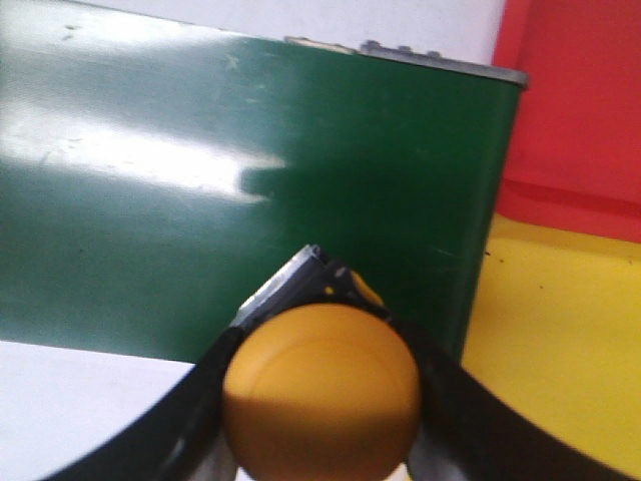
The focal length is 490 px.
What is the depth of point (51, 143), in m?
0.211
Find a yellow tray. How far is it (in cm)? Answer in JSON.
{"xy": [553, 345], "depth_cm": 30.5}
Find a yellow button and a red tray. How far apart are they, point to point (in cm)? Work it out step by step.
Yellow button: at (322, 395), depth ≈ 8.5 cm
Red tray: at (573, 169), depth ≈ 29.2 cm
Offset in the image plane ≈ 16.3 cm
Depth offset = 29.2 − 8.5 = 20.7 cm
Straight-line distance = √(offset in the image plane² + depth offset²) = √(16.3² + 20.7²) = 26.3 cm
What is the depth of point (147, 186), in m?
0.215
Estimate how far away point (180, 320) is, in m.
0.222
